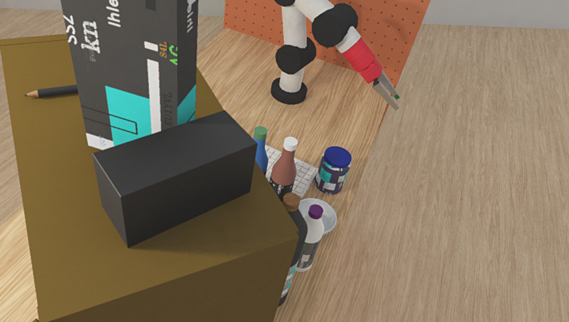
[INFO] depth to the block at (174, 175): 0.3m
[INFO] the jar at (333, 170)/pixel (225, 13) farther from lens: Pixel (225, 13)
[INFO] dist the block at (174, 175) to the jar at (333, 170): 0.9m
